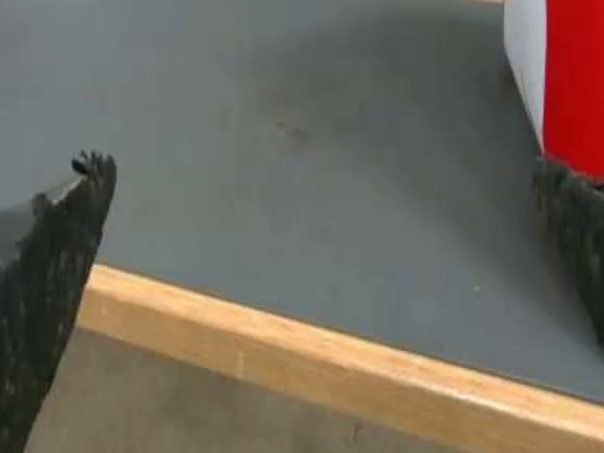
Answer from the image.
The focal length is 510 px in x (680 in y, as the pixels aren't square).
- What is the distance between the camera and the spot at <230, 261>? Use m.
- 0.250 m.
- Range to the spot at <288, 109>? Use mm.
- 349 mm.
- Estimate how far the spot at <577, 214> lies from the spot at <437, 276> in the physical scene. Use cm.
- 13.6 cm.
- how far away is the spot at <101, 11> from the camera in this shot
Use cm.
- 46.5 cm.
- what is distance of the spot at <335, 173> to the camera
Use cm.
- 30.0 cm.
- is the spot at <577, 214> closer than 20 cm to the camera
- Yes.
